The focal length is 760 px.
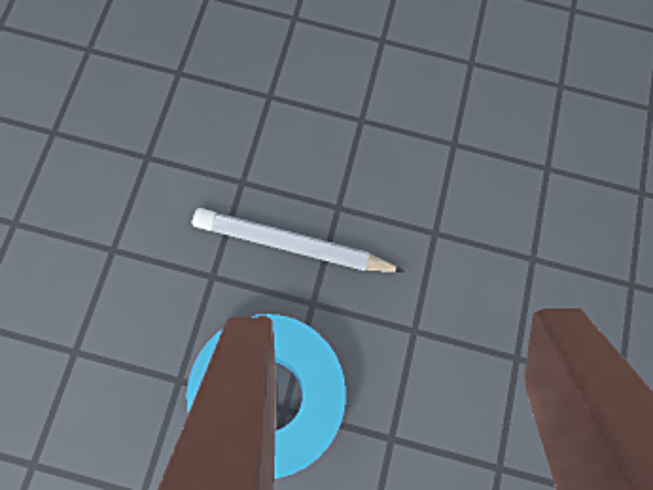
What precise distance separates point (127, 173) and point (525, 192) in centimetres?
20.4

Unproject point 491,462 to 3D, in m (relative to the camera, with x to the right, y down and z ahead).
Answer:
(0.075, 0.098, 0.359)

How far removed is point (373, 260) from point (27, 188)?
0.176m

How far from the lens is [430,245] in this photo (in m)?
0.384

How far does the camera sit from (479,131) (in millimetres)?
402

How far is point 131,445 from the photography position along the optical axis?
0.351m

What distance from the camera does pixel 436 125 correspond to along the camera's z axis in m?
0.401

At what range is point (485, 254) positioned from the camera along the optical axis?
38.4cm

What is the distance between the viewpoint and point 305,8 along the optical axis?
41.5 centimetres

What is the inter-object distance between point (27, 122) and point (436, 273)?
22.2cm

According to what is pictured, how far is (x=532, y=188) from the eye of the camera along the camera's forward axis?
0.395 meters

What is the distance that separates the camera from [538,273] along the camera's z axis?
383 mm

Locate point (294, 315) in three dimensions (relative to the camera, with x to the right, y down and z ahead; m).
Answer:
(-0.015, 0.033, 0.371)

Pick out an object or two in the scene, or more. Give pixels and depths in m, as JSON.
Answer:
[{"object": "pencil", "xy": [290, 241], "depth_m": 0.371}]
